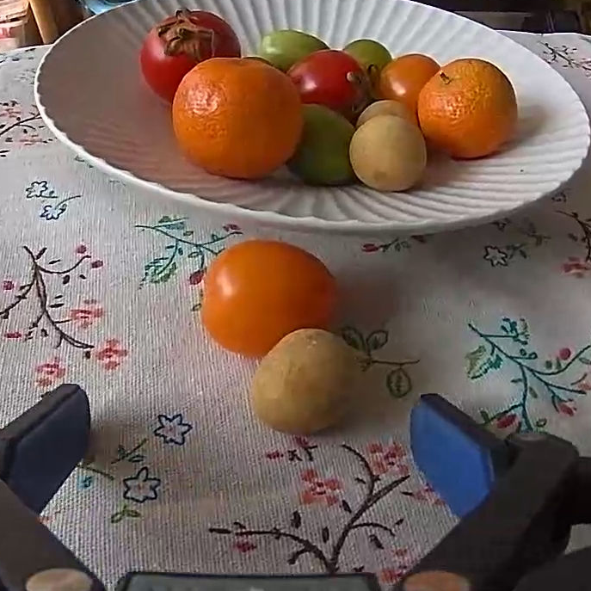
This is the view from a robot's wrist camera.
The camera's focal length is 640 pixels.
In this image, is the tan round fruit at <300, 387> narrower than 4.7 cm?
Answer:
Yes
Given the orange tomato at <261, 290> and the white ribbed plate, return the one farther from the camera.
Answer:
The white ribbed plate
